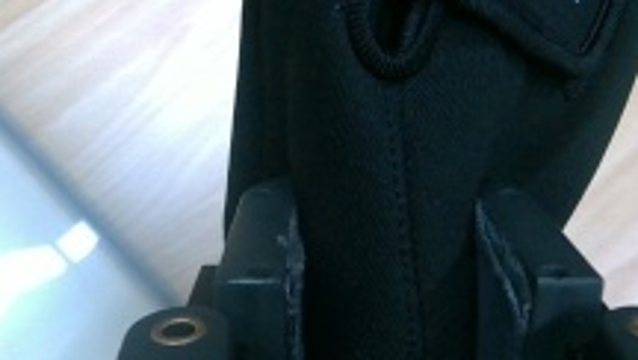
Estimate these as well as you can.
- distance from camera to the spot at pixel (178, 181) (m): 0.299
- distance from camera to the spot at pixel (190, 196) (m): 0.297
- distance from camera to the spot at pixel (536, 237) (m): 0.088
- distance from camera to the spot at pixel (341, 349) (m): 0.095
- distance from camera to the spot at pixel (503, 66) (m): 0.100
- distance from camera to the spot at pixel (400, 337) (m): 0.092
